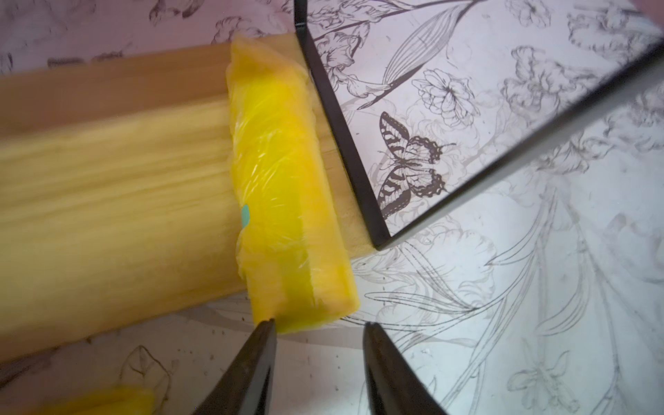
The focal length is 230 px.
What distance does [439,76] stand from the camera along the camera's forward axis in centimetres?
22.1

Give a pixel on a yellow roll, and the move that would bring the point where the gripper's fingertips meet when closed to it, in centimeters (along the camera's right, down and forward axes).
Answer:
(284,201), offset (-1.8, -5.1, 1.4)

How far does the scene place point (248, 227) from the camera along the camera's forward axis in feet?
0.36

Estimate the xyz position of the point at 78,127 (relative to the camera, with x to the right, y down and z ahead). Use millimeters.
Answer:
(-173, -51, 166)

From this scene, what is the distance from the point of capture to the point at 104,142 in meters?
0.16

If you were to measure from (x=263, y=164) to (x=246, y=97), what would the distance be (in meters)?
0.04

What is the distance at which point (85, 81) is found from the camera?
18.3 cm

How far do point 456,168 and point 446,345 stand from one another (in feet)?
0.39

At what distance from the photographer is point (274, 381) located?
0.422 feet

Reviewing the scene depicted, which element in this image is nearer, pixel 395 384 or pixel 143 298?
pixel 395 384

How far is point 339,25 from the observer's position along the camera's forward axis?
0.783 ft

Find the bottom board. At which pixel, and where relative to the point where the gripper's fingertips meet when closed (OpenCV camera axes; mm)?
[108,180], offset (-139, -65, 57)

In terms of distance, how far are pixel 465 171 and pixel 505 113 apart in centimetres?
7.7

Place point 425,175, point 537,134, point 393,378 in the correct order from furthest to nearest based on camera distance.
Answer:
point 425,175 > point 393,378 > point 537,134

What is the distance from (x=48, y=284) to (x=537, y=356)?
0.942ft

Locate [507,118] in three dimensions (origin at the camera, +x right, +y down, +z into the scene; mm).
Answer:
(167, -71, 208)

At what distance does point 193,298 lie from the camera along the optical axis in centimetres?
13.2

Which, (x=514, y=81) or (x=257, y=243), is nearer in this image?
(x=257, y=243)

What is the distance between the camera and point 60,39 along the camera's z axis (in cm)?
20.9
